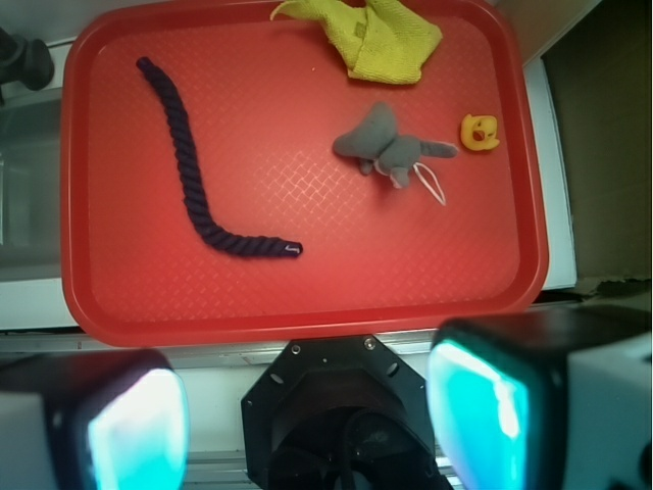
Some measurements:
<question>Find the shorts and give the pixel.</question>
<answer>shorts not visible</answer>
<question>Can you see the yellow cloth rag? Answer yes or no.</question>
<answer>yes</answer>
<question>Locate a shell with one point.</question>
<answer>not in frame</answer>
<question>Point to a yellow duck.</question>
<answer>column 480, row 133</answer>
<question>Where in the image can you see a red tray?</question>
<answer>column 307, row 305</answer>
<question>Point to the grey plush mouse.</question>
<answer>column 393, row 148</answer>
<question>What's the depth to pixel column 469, row 98 in inches? Number only.</question>
<answer>11.8</answer>
